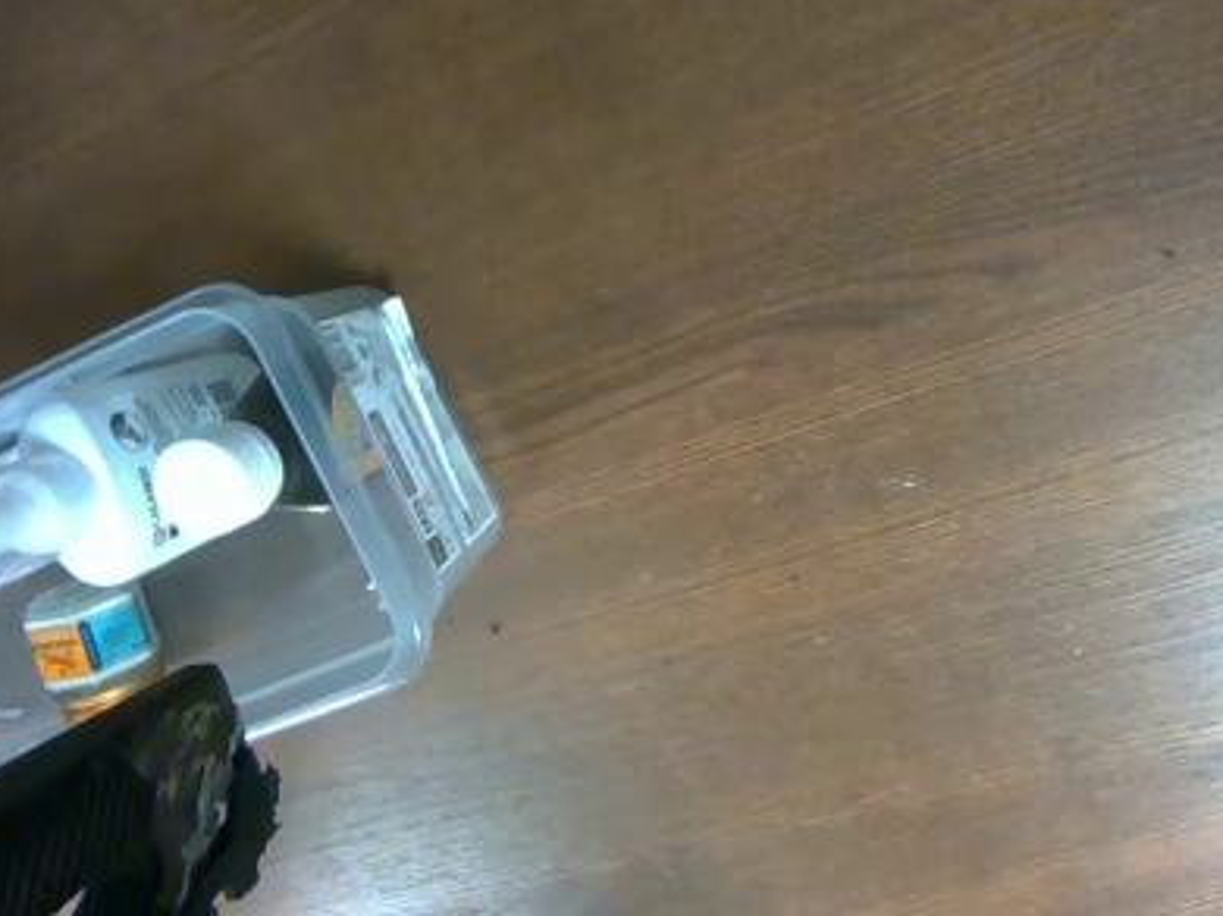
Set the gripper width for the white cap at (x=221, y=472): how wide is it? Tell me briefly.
36mm
